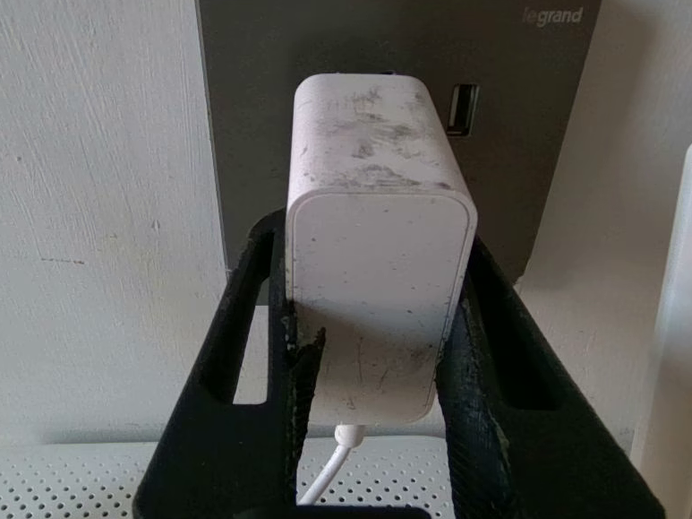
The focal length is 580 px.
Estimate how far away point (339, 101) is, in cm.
11.5
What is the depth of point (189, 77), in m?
0.141
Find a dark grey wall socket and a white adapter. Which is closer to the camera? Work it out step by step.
Dark grey wall socket: at (275, 61), depth ≈ 12.9 cm
White adapter: at (378, 249), depth ≈ 9.4 cm
Compare the depths: 9.4 < 12.9
Answer: white adapter
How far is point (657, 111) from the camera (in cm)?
15.3
